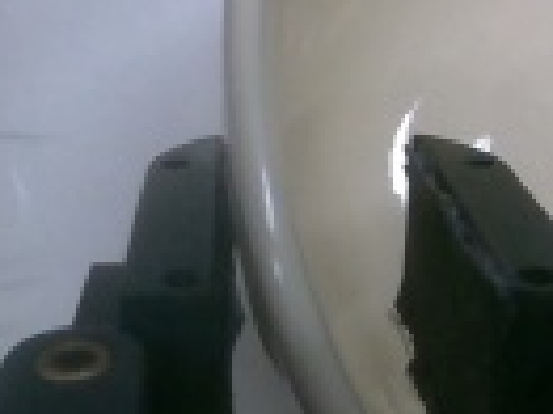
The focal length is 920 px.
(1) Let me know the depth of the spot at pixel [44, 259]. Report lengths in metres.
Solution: 0.120 m
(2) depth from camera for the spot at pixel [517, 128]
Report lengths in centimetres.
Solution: 12.4 cm
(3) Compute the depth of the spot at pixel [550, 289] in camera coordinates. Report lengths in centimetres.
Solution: 6.9 cm
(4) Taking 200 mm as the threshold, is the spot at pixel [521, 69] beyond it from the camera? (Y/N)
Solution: N
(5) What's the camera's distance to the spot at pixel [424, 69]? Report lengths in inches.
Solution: 4.8 in
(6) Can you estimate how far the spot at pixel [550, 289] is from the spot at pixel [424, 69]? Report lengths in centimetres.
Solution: 5.9 cm
